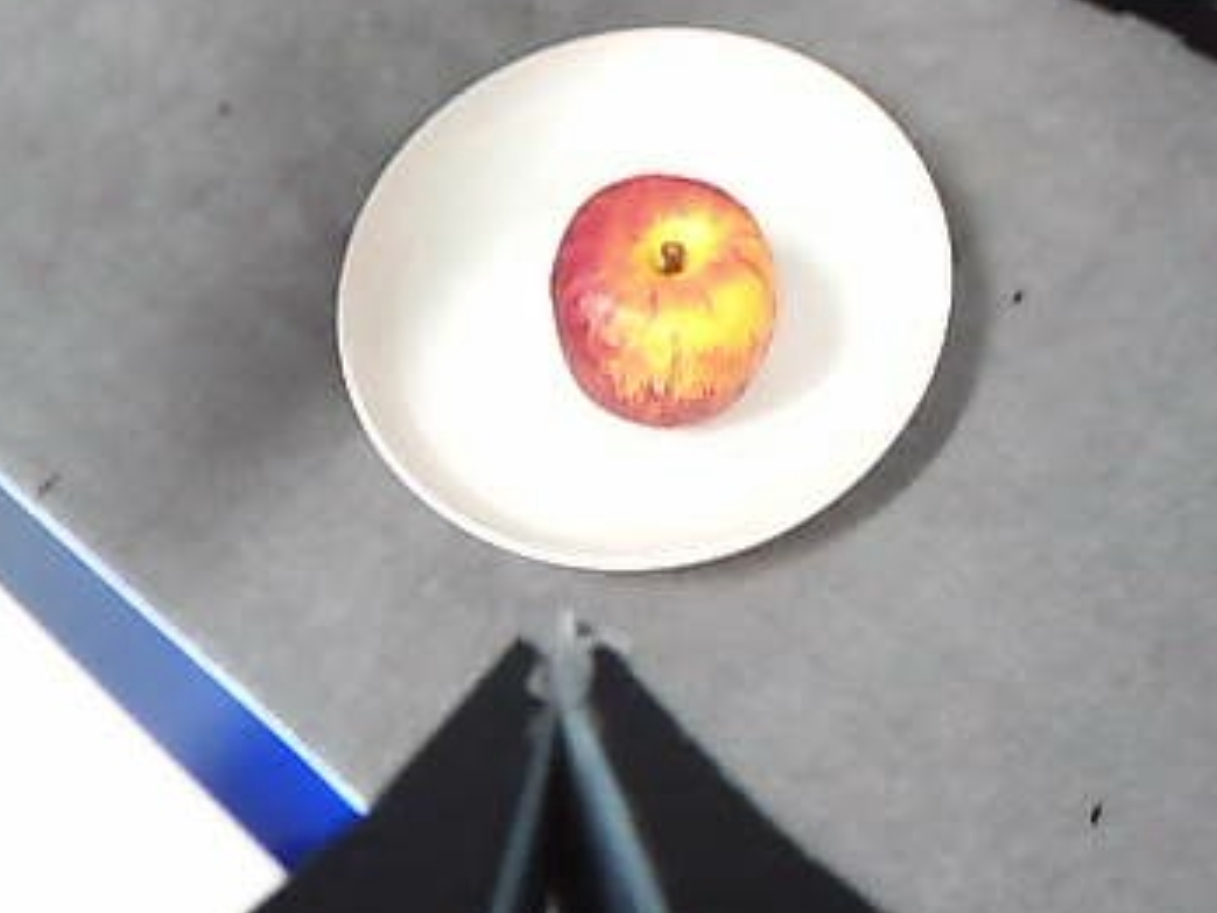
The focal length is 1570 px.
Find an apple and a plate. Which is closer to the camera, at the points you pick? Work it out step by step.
Apple: pixel (662, 285), depth ≈ 45.7 cm
Plate: pixel (473, 411), depth ≈ 51.5 cm
Compare the depths: 45.7 < 51.5
Closer: apple
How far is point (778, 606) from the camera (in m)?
0.479
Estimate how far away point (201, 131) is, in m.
0.594
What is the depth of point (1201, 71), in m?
0.540
